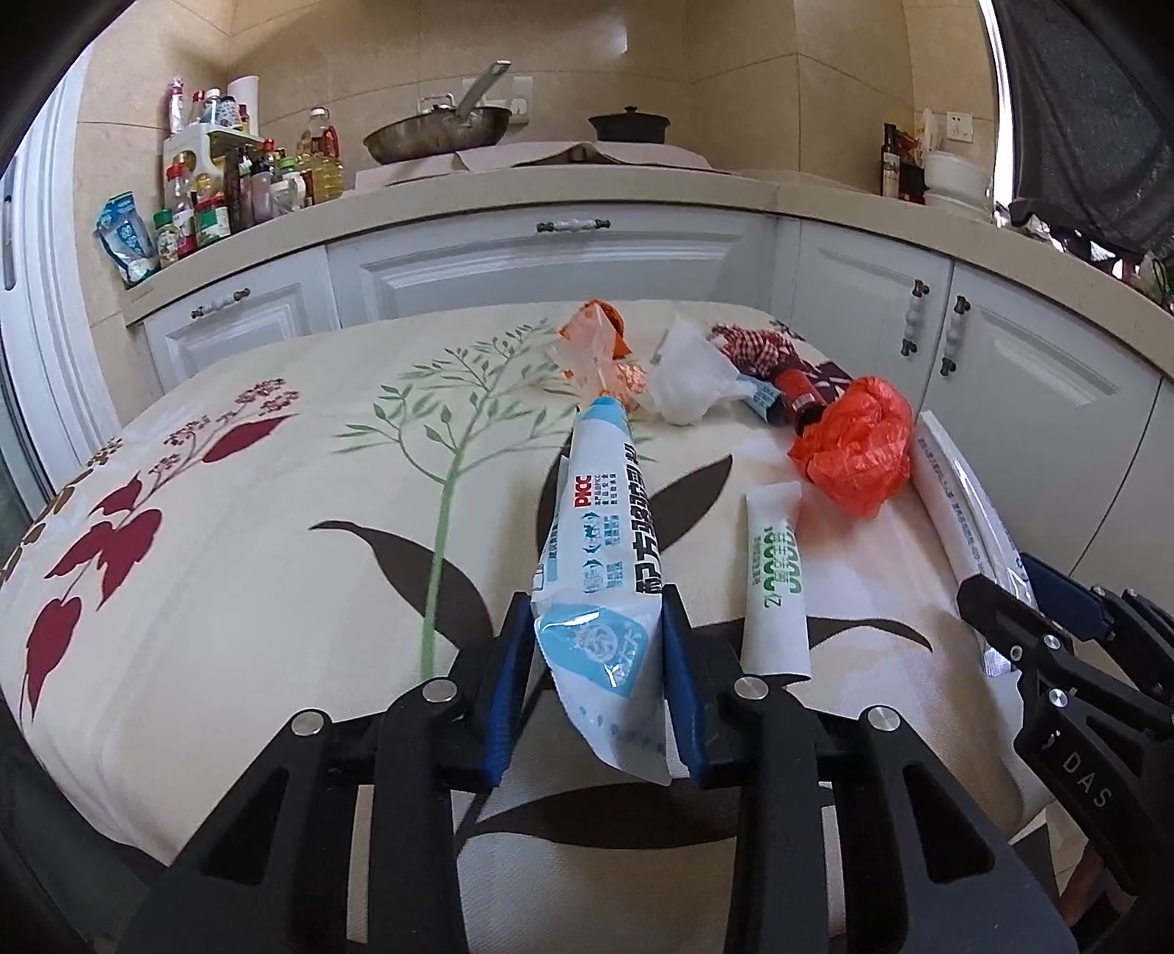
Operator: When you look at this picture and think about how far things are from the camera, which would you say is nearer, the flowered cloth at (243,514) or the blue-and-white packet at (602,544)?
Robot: blue-and-white packet
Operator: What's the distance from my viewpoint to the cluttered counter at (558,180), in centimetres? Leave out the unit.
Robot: 56.5
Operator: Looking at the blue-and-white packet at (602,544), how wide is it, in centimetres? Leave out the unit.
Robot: 3.4
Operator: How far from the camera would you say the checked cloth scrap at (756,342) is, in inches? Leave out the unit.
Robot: 10.4
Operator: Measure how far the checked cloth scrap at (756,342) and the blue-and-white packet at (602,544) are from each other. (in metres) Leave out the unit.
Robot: 0.208
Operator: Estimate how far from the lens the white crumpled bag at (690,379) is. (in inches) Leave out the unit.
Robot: 8.4
